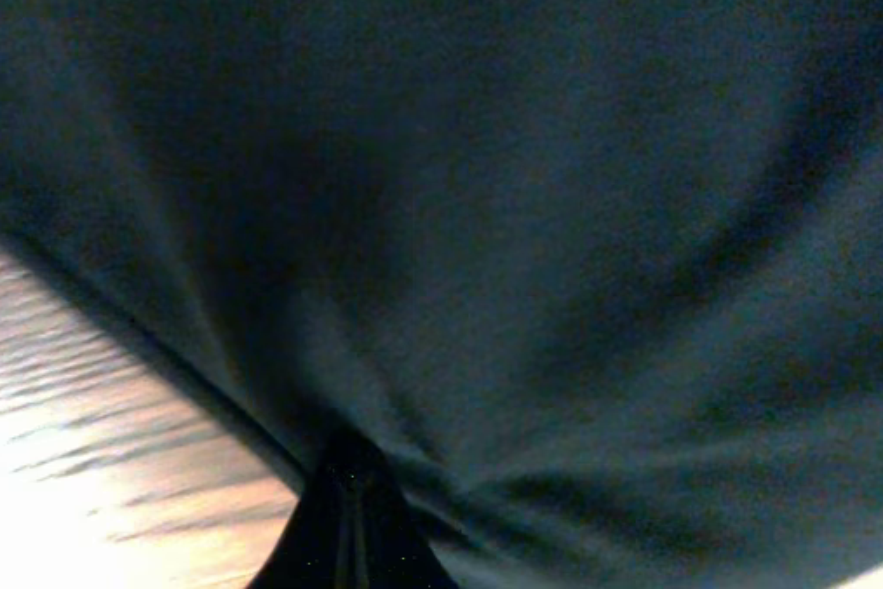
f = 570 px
What distance is the black fabric seen at [479, 208] from the camera at? -> Roughly 0.092 m
Which way, and how far, should the hand shift sideways to be centered on the black fabric seen at [479, 208]? -> 0.021 m right
In the gripper's own frame, what's the up/down move from the current aim to the black fabric seen at [479, 208]? -> 0.042 m up
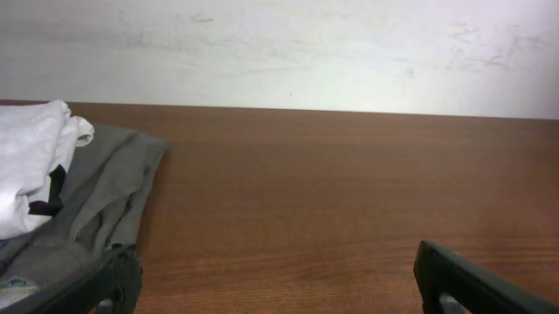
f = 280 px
What distance is the black fabric seen at [47, 208] from the camera at? -> Roughly 0.248 m
Which way, and how far, should the hand shift sideways to be centered on the grey garment seen at [115, 164]? -> 0.195 m left
